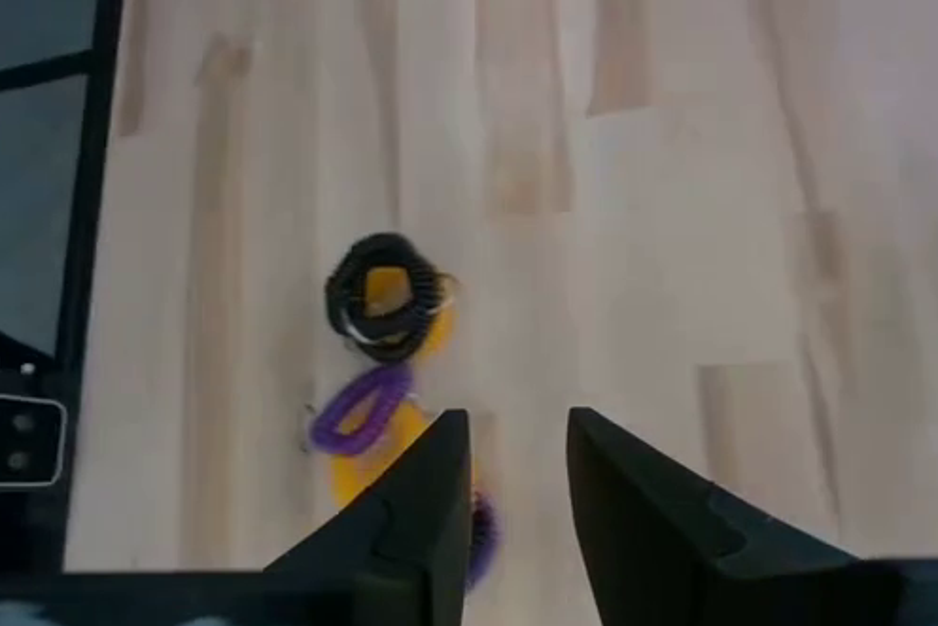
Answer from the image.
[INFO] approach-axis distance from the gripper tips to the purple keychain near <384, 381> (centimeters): 16.5
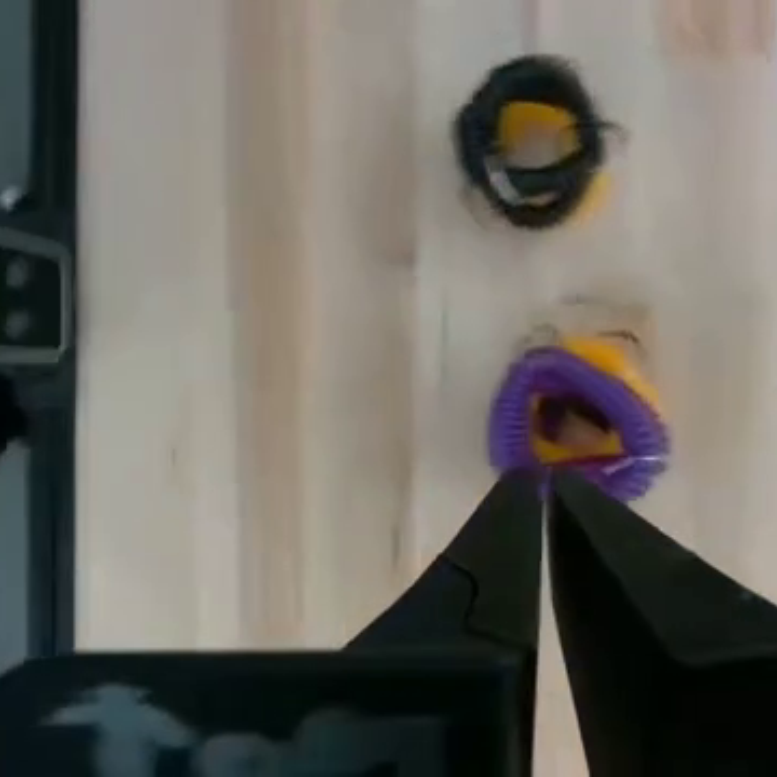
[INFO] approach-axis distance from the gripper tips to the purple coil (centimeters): 13.2
